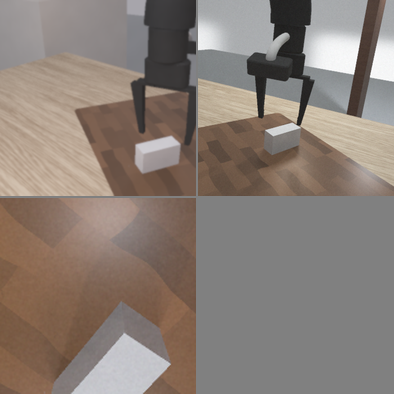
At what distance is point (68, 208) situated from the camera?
17.3cm

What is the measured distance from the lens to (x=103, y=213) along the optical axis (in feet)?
0.567

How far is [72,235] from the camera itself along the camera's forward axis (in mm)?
178

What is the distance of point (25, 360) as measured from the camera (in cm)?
20.6

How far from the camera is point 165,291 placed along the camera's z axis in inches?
7.35
